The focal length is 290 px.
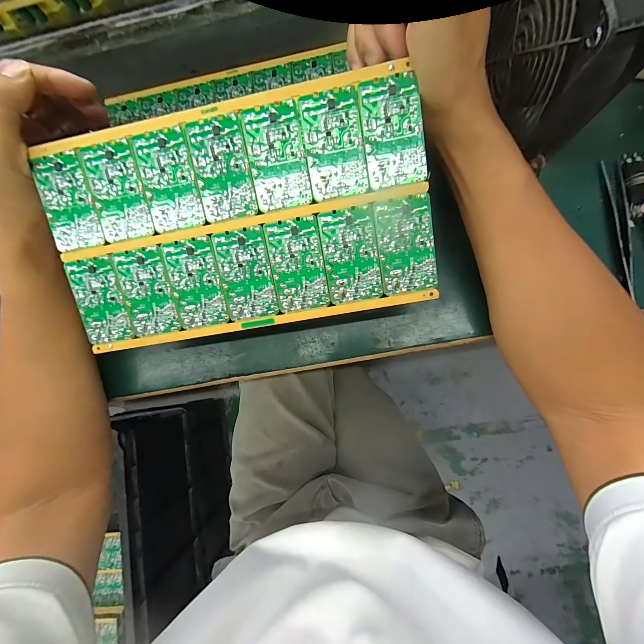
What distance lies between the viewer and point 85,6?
223mm

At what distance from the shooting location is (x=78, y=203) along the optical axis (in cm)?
20.1

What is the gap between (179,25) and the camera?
23.2 cm

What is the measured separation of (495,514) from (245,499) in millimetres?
946

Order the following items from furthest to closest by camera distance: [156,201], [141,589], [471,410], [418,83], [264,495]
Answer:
[471,410] > [141,589] > [264,495] > [156,201] > [418,83]

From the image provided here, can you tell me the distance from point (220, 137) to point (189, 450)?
851mm

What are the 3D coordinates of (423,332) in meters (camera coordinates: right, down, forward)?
(0.089, 0.009, 0.252)

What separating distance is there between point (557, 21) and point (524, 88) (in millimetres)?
37

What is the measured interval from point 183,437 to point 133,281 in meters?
0.730

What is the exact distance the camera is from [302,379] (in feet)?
1.265

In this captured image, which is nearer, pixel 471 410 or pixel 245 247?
pixel 245 247

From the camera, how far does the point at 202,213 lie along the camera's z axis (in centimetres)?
19.8

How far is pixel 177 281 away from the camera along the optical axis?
0.207m

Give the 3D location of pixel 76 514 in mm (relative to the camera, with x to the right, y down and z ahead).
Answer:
(-197, 154, 230)

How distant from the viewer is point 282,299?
0.672 feet

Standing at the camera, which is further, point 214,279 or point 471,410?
point 471,410

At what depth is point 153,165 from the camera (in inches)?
7.62

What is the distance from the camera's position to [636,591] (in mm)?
136

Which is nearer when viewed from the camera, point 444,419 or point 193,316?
point 193,316

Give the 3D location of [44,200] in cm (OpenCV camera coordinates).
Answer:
(-19.6, -8.6, 20.2)

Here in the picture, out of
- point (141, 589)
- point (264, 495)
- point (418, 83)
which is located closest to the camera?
point (418, 83)

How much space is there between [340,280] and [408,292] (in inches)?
1.89

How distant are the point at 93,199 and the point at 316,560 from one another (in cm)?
36.2
